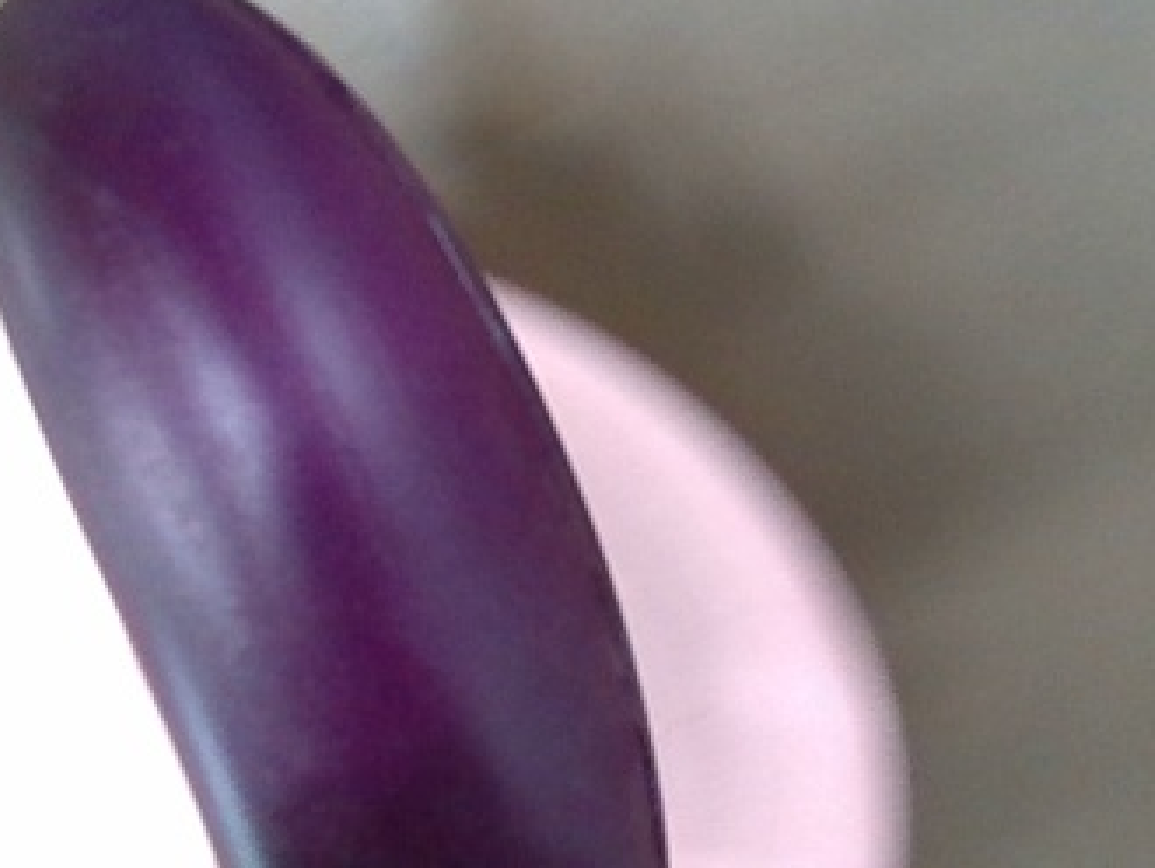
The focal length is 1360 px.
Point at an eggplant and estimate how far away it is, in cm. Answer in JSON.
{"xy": [292, 407], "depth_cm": 9.4}
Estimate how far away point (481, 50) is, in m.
0.192
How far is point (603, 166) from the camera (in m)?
0.197
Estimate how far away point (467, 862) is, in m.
0.104
